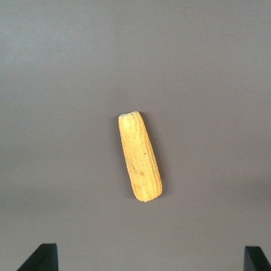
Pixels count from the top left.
gripper tip distance to the corn at (141, 156) (millimeters): 360
